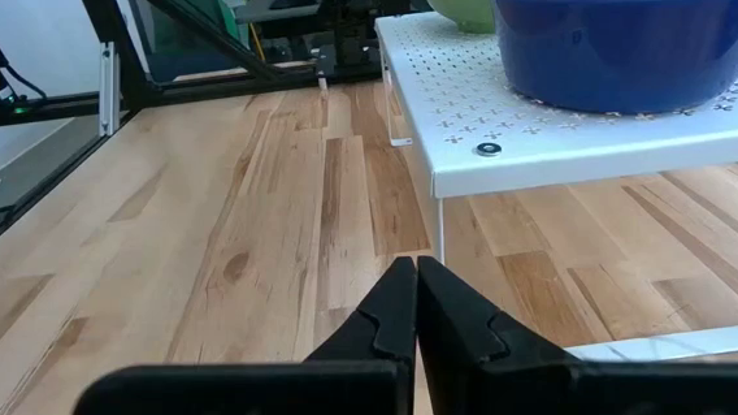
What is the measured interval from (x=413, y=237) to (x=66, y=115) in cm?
70.3

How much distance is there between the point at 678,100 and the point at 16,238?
20.84 inches

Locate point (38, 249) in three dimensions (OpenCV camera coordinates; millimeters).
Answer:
(-304, 38, 390)

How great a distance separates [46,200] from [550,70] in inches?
20.69

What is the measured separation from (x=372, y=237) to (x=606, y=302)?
0.570ft

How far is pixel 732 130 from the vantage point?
14.9 centimetres

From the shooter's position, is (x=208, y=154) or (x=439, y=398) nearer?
(x=439, y=398)

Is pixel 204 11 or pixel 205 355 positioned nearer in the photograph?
pixel 205 355

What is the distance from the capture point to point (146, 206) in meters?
0.434

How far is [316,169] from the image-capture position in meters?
0.458

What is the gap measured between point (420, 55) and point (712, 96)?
0.549ft

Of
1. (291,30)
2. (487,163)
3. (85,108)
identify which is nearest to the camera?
(487,163)

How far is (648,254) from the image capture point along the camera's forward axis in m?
0.293

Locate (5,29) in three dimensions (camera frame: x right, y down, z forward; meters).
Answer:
(-1.584, -0.777, 1.846)

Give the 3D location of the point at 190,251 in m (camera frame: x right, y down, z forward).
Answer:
(-0.151, 0.037, 0.359)

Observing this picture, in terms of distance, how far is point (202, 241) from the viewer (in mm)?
370

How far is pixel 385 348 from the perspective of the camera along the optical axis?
0.061 meters

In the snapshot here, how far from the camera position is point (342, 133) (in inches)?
20.89

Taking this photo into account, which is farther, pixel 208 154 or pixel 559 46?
pixel 208 154

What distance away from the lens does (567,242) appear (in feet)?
1.028

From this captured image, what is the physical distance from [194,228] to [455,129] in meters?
0.295

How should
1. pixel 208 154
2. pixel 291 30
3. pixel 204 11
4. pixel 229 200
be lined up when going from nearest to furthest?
pixel 229 200
pixel 208 154
pixel 204 11
pixel 291 30

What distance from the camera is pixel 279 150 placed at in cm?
51.0
